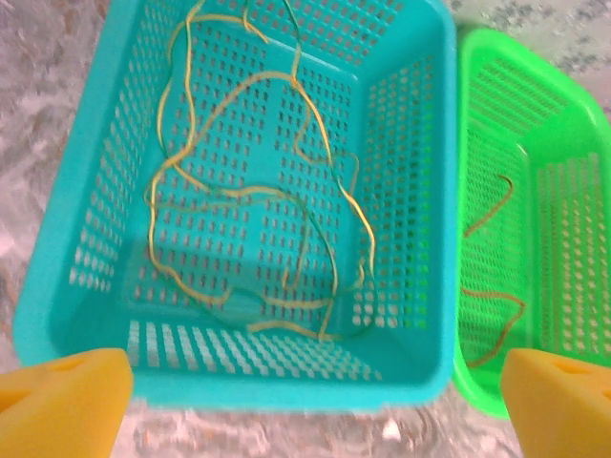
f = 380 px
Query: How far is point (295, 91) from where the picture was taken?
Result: roughly 37.4 centimetres
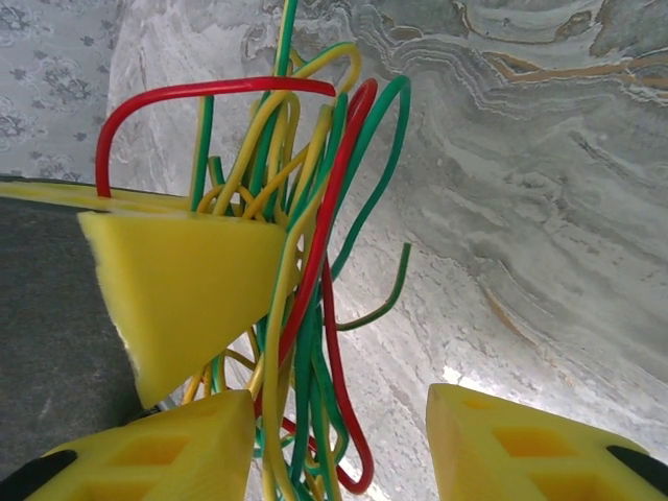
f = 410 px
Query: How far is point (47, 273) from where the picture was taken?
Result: roughly 6.4 centimetres
